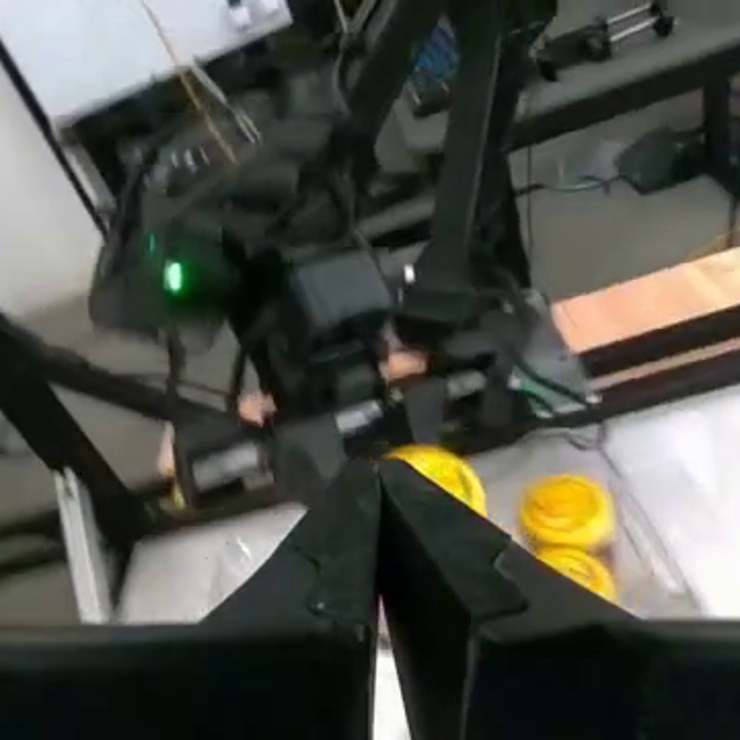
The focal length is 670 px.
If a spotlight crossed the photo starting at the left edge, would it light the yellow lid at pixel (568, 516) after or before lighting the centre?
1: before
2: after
2

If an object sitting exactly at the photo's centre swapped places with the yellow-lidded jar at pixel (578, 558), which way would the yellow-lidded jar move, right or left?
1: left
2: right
1

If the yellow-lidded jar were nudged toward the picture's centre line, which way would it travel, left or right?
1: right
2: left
2

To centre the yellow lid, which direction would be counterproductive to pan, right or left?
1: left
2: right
1

